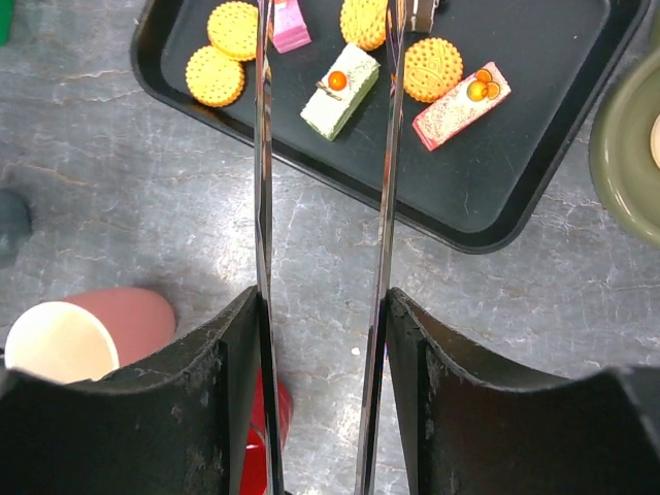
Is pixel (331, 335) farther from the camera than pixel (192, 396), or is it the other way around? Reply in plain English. Pixel (331, 335) is more distant.
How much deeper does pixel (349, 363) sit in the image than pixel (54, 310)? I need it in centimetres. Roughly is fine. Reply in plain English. Just about 8 cm.
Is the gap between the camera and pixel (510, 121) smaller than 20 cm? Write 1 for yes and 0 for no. 0
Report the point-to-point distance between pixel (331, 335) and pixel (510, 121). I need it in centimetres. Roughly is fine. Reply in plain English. Around 23 cm.
